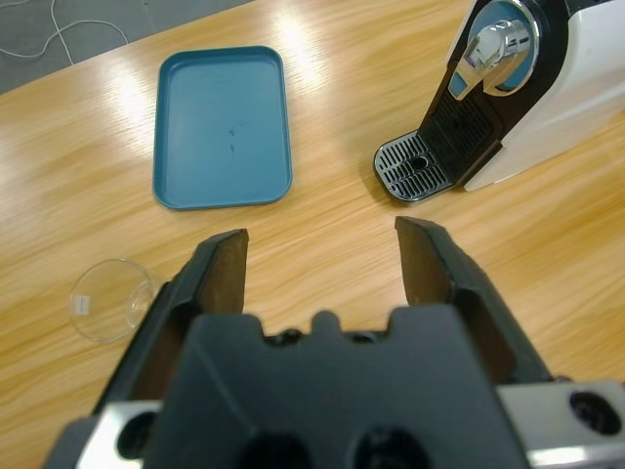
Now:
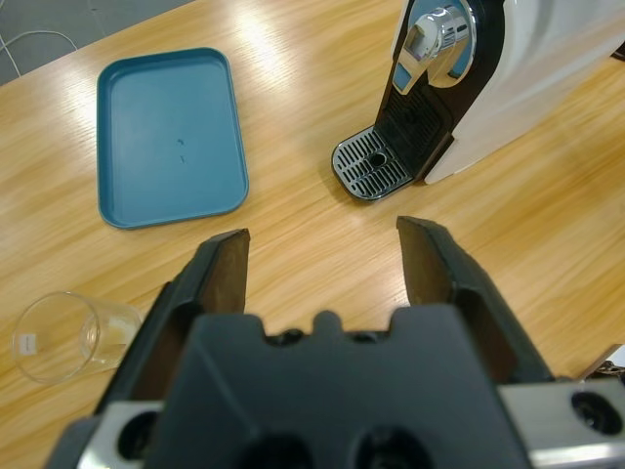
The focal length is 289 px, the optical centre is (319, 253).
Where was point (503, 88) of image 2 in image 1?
[558, 100]
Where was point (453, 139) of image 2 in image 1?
[501, 147]
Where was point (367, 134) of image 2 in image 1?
[411, 137]
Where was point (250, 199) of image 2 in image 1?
[292, 192]
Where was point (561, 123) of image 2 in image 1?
[605, 143]
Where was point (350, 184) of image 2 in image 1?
[390, 184]
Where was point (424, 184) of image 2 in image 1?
[463, 190]
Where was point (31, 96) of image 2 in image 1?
[95, 78]
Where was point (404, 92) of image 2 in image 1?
[459, 98]
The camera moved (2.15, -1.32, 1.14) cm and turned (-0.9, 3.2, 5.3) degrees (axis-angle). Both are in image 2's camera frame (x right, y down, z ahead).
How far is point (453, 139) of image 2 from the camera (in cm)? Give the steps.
In image 1: (501, 147)
Lens distortion: small
Without the rotation = (501, 147) rotated by (0.9, -3.2, -5.3) degrees = (470, 130)
Parallax in x = 470 - 453 = 17 px
Pixels from centre = 470 - 319 = 151 px
Depth = (focal length * move right - pixels from centre * move ahead) / parallax = (289 * 2.15 - 151 * 1.14) / 17 = (621.35 - 172.14) / 17 = 449.21 / 17 = 26.4 cm
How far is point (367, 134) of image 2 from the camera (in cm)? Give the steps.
In image 1: (411, 137)
Lens distortion: small
Without the rotation = (411, 137) rotated by (0.9, -3.2, -5.3) degrees = (383, 126)
Parallax in x = 383 - 367 = 16 px
Pixels from centre = 383 - 319 = 64 px
Depth = (focal length * move right - pixels from centre * move ahead) / parallax = (289 * 2.15 - 64 * 1.14) / 16 = (621.35 - 72.96) / 16 = 548.39 / 16 = 34.3 cm
